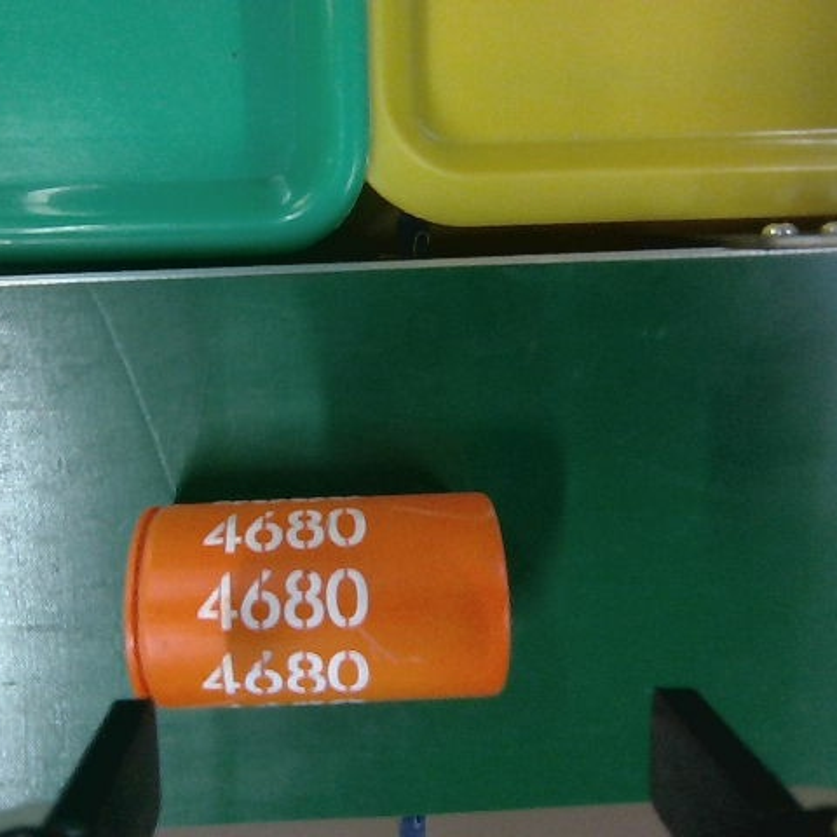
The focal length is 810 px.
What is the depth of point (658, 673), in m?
0.219
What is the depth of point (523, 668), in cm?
21.8
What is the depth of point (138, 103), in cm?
24.0
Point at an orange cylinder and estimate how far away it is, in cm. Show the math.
Pixel: (340, 600)
Endpoints: (126, 607), (508, 594)
Span in pixels = √((508 - 126)² + (607 - 594)²) = 382 px
Real span ≈ 8.2 cm
Distance from the camera = focal length · real span / span in pixels = 810 · 8.2 / 382 = 17.4 cm
